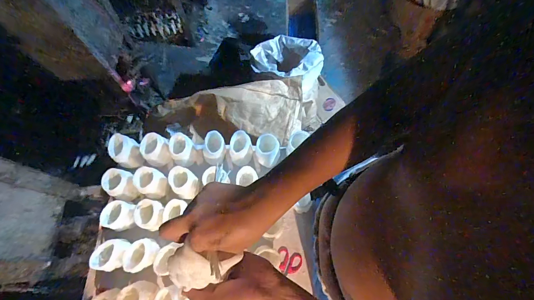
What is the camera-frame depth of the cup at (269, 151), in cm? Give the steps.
Opposite edges: (268, 133), (268, 168)
Physical span across the view ≈ 9.9 cm
Span in pixels = 168 − 133 = 35 px
Focal length ≈ 270 px
Distance from the camera = focal length × physical span ÷ span in pixels = 270 × 9.9 ÷ 35 = 76.4 cm
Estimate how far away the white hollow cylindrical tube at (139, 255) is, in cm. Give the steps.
Opposite edges: (122, 266), (159, 245)
Physical span across the view ≈ 10.8 cm
Span in pixels = √((159 − 122)² + (266 − 245)²) = 43 px
Distance from the camera = focal length × physical span ÷ span in pixels = 270 × 10.8 ÷ 43 = 67.8 cm
